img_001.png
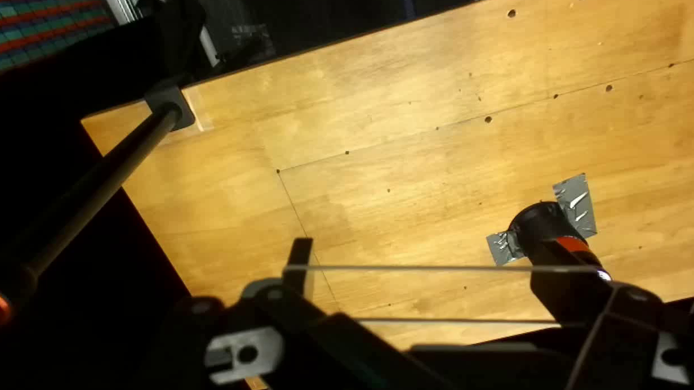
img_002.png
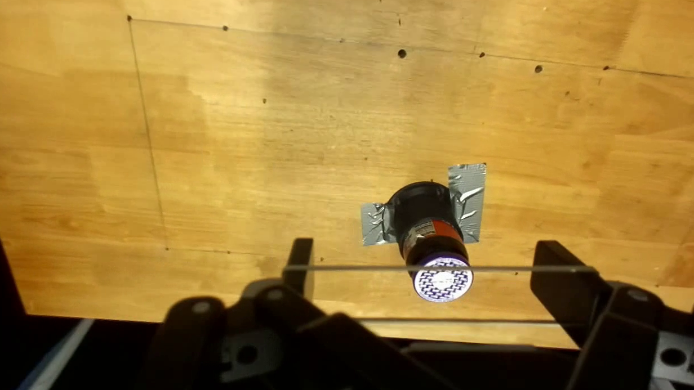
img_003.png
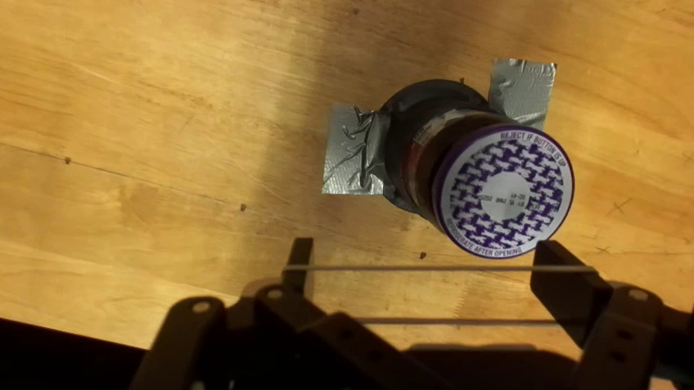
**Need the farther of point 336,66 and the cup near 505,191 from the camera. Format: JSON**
{"result": "point 336,66"}

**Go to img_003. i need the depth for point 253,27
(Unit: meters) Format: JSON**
{"result_m": 0.290}

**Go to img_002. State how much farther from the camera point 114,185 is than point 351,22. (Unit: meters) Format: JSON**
{"result_m": 0.096}

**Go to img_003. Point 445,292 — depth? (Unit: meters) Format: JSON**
{"result_m": 0.358}

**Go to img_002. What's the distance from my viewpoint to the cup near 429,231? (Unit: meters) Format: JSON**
{"result_m": 0.471}

